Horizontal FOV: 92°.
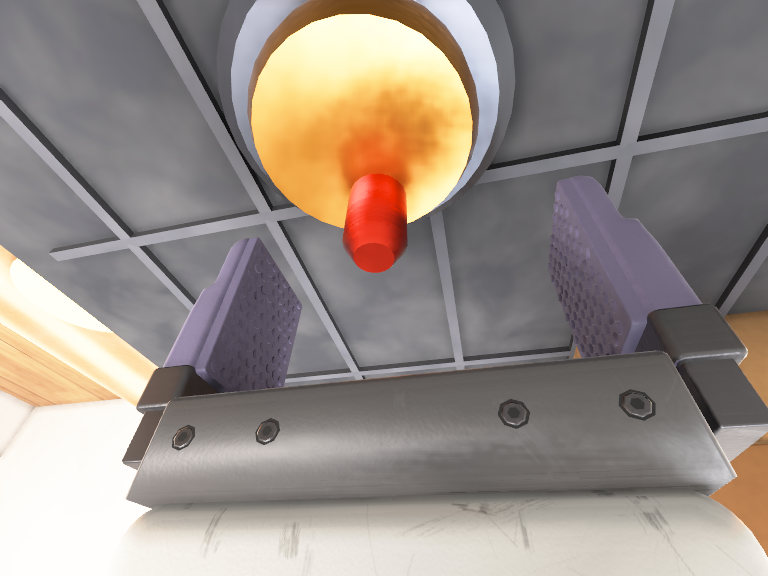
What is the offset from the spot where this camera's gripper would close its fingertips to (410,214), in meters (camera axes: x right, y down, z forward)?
(0.002, -0.017, 0.016)

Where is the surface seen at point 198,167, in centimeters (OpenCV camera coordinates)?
(-8.3, -5.4, 16.7)

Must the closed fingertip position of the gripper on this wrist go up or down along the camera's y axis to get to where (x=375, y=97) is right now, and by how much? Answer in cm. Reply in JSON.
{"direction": "up", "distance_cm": 4.7}

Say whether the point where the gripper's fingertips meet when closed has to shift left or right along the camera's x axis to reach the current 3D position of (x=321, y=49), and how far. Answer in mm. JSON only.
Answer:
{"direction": "left", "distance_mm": 26}

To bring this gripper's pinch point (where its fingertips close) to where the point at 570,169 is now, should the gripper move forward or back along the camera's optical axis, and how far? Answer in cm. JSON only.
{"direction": "forward", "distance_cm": 3.3}

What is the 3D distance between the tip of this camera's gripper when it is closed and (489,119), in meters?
0.059

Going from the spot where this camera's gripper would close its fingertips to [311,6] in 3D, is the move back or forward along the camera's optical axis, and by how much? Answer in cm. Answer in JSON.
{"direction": "back", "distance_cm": 2.7}

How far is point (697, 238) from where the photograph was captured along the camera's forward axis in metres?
0.190

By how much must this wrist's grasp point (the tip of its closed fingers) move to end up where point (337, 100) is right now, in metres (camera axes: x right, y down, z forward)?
(-0.023, -0.046, -0.015)

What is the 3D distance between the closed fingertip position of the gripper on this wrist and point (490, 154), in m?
0.057

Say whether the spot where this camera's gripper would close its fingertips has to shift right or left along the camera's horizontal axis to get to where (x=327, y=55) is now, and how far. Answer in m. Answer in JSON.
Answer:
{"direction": "left", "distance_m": 0.025}

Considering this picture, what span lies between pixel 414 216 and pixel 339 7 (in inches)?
2.80

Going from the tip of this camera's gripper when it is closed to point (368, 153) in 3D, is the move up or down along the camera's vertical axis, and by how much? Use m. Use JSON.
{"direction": "up", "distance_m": 0.034}

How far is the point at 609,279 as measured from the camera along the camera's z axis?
0.081m

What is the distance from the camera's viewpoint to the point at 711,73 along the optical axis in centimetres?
13.4

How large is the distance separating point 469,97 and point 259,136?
6.9cm

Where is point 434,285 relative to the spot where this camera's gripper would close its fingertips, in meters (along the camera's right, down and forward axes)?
(0.022, 0.011, 0.090)

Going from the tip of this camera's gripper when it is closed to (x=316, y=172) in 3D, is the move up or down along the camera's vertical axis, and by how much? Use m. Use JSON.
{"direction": "up", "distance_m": 0.030}

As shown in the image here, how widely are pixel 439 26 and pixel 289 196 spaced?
0.245 feet

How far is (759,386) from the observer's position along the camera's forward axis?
0.664 feet
